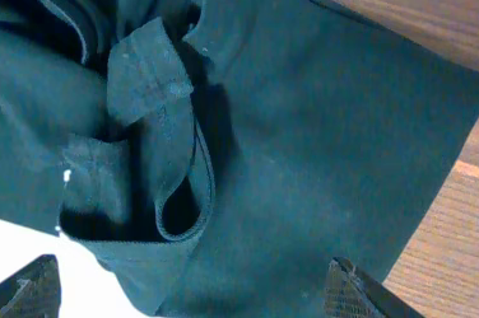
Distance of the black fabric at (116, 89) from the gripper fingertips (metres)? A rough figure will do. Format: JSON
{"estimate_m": 0.13}

